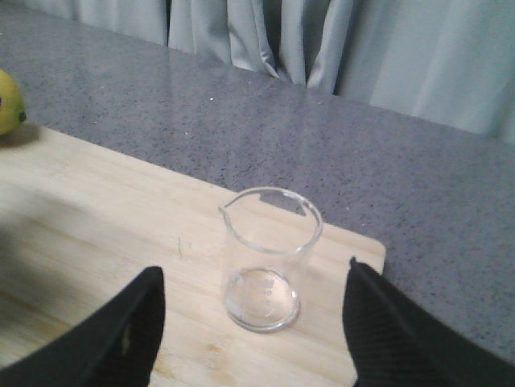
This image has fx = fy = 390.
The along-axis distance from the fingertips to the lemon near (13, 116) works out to 21 centimeters.
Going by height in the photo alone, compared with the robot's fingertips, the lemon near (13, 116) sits higher.
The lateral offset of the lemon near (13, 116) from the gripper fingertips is 19 centimeters left.
